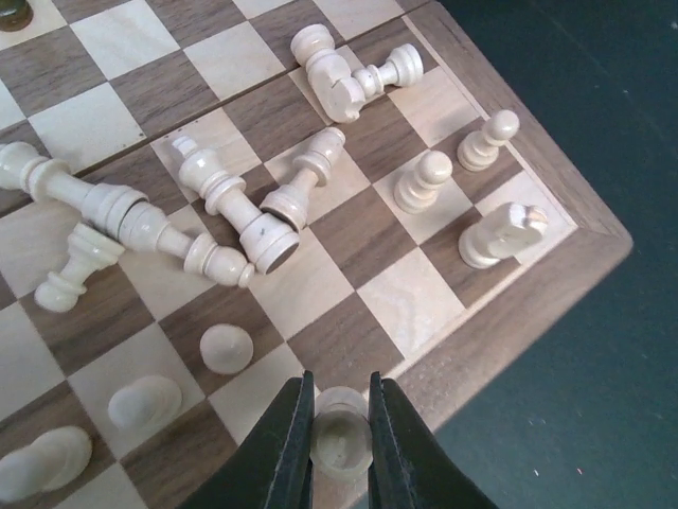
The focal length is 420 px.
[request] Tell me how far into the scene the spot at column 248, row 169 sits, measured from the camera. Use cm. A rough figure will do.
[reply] around 15 centimeters
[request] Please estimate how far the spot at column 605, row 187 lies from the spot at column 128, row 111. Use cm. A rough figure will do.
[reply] around 22 centimeters
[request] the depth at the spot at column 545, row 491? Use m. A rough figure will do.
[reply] around 0.17 meters
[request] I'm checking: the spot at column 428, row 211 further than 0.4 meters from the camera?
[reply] no
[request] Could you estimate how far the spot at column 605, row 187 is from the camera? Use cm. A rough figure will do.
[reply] around 21 centimeters
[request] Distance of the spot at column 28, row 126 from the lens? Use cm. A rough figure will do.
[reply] around 15 centimeters
